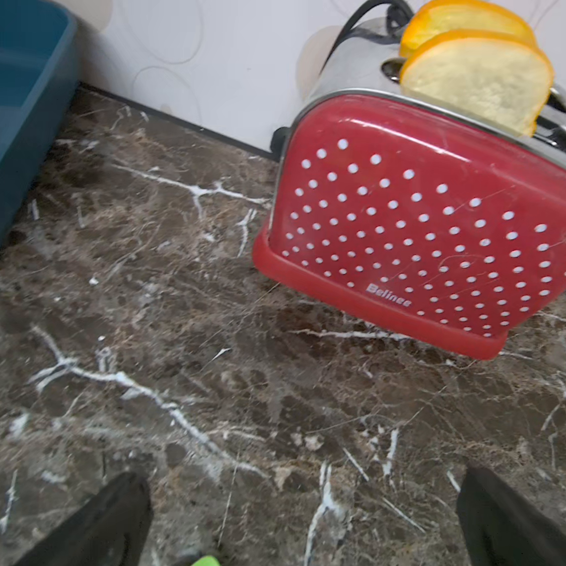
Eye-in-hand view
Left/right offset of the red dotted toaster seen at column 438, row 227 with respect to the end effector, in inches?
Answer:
right by 3.8 in
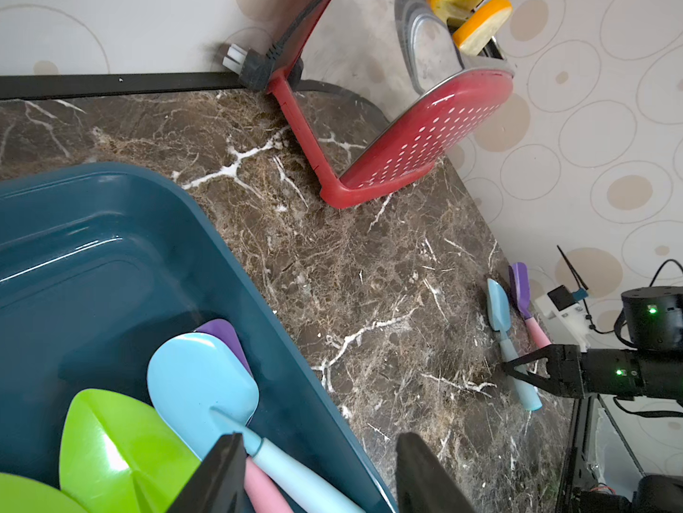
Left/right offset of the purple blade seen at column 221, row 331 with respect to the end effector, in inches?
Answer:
left by 3.1 in
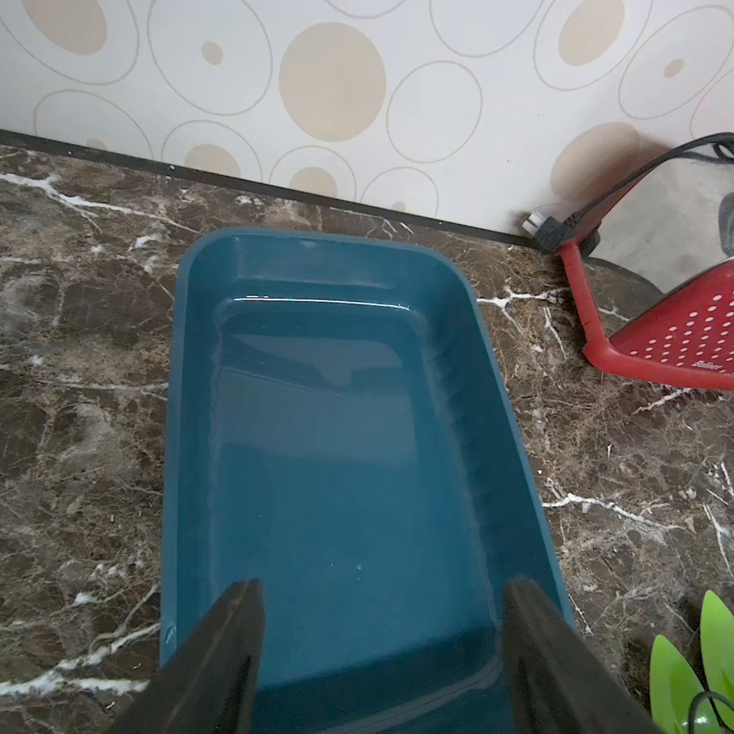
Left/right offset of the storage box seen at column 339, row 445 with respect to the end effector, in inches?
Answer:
left by 1.3 in
